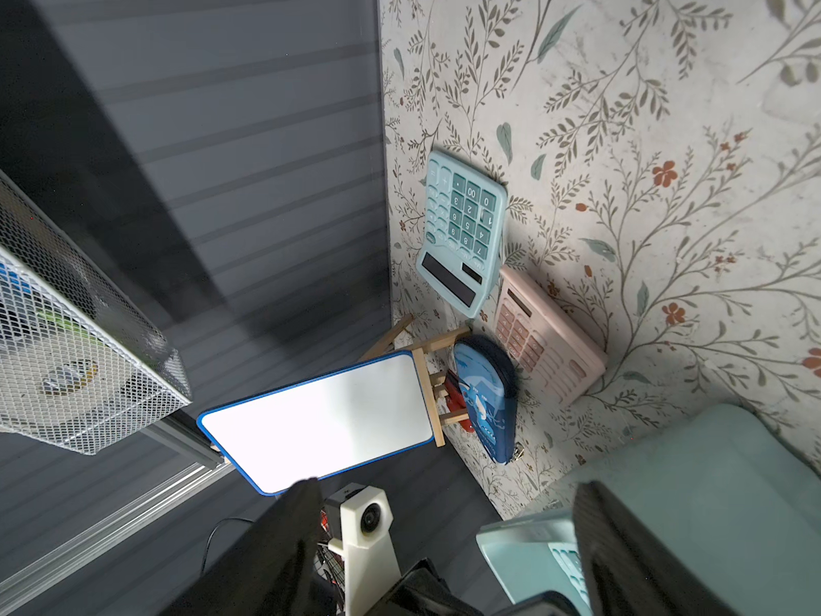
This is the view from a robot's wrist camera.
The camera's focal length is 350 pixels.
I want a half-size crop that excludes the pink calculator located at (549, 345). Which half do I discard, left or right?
right

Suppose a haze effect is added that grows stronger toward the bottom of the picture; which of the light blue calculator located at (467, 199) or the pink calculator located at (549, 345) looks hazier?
the pink calculator

